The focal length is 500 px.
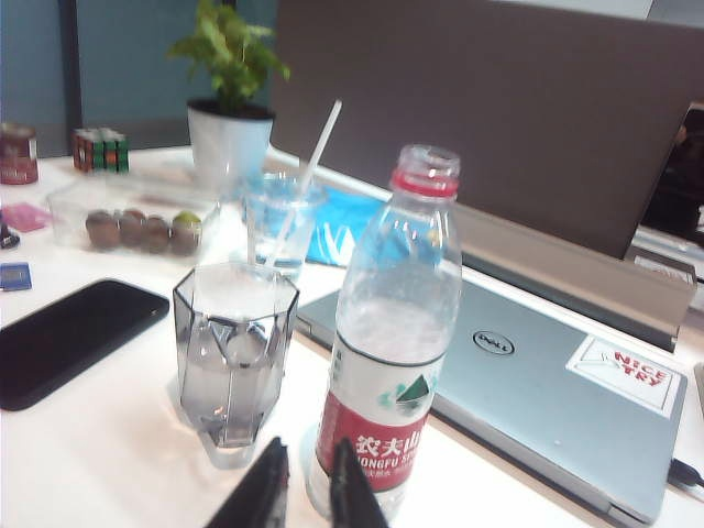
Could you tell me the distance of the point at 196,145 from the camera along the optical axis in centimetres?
76.3

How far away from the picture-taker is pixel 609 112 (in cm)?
65.5

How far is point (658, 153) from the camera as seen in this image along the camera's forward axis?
0.635m

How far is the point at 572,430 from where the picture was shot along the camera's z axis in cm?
38.5

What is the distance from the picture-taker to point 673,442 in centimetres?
39.3

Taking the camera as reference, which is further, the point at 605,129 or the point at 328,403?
the point at 605,129

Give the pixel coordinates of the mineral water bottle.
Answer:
(391,352)

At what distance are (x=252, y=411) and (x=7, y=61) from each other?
10.384 ft

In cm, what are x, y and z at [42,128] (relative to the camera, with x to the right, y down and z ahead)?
(-181.6, -77.2, 288.6)

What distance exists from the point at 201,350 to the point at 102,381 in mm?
124

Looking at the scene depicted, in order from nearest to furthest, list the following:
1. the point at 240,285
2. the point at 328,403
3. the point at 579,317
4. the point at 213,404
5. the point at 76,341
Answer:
the point at 328,403 < the point at 213,404 < the point at 240,285 < the point at 76,341 < the point at 579,317

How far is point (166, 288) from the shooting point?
0.510 meters

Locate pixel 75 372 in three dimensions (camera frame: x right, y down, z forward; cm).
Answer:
(-21.0, 8.2, 37.3)

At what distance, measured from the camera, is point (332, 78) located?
89.9 cm

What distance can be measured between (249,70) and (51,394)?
0.534 metres

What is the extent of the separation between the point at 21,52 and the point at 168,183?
266.9cm

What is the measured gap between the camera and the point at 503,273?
28.13 inches

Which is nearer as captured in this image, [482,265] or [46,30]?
[482,265]
